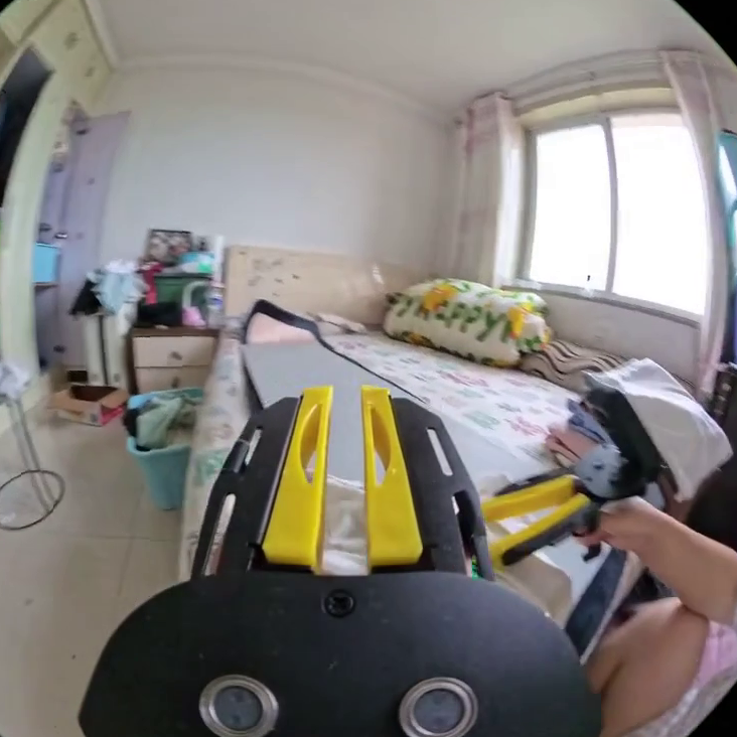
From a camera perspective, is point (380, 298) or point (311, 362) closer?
point (311, 362)

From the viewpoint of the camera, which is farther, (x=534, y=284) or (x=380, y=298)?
(x=380, y=298)

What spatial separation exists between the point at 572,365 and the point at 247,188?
2.602 m

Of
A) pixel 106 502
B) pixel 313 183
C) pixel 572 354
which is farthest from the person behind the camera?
pixel 313 183

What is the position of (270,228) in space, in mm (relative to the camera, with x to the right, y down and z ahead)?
(-779, -1152, 2058)

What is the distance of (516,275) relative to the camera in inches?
87.62

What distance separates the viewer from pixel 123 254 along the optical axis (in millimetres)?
1570

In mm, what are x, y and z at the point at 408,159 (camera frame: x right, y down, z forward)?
(434, -2099, 2405)

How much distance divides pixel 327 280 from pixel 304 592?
2.428m

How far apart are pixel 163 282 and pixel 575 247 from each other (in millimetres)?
2970

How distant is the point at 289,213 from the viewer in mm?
2095

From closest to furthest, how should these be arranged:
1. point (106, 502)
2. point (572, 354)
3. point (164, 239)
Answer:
point (106, 502) < point (572, 354) < point (164, 239)

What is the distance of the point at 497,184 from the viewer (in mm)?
1962

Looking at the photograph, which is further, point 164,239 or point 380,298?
point 380,298

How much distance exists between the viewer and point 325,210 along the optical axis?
2219 millimetres

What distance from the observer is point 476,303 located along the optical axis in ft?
5.553

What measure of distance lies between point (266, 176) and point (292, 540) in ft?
8.554

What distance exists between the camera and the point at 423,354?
1683mm

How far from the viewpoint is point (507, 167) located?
1.908 meters

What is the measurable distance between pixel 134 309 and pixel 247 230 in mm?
1072

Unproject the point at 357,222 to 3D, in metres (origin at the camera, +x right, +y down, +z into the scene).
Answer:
(-0.079, -1.324, 2.373)

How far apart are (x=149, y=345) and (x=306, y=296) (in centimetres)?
126.8

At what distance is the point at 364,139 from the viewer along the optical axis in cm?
217.5
